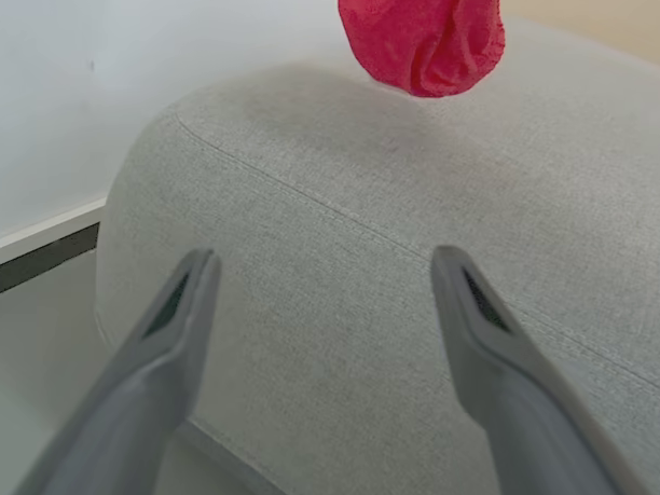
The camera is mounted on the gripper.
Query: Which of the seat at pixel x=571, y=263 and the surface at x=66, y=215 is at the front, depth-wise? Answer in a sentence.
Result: From the camera's viewpoint, the closer of the seat at pixel x=571, y=263 and the surface at x=66, y=215 is the seat at pixel x=571, y=263.
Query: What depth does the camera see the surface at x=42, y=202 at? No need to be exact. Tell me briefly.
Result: The depth of the surface at x=42, y=202 is 60 cm.
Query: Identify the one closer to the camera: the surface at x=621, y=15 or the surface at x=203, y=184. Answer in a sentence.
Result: Of the two, the surface at x=621, y=15 and the surface at x=203, y=184, the one nearest the camera is the surface at x=203, y=184.
